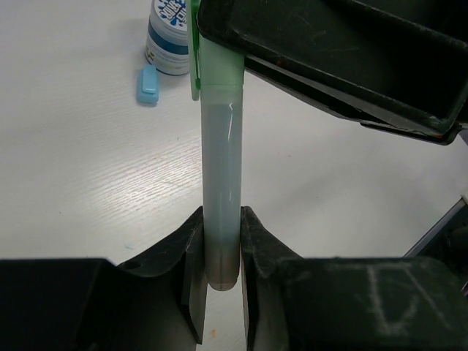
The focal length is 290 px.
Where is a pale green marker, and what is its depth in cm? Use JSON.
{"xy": [216, 67], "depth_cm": 9.7}
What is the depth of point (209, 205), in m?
0.107
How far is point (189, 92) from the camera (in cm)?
36.1
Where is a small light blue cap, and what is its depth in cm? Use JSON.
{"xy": [148, 84], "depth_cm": 32.4}
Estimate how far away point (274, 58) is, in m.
0.082
